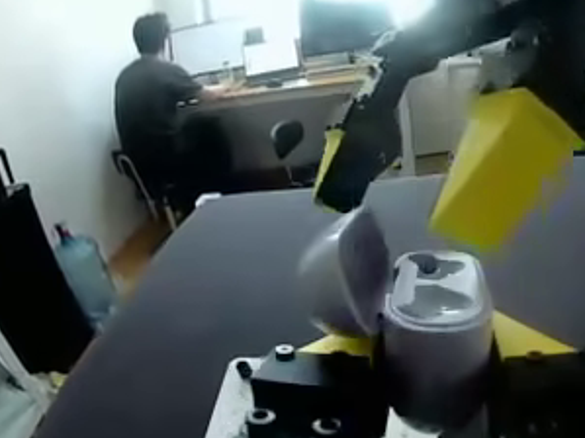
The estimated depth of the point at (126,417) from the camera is 30.1 centimeters.
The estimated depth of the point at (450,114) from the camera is 208.9 centimeters.
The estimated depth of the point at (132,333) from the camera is 40.6 centimeters.
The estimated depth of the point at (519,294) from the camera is 32.1 centimeters.
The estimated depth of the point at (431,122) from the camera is 214.5 centimeters.
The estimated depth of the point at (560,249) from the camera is 35.5 centimeters.
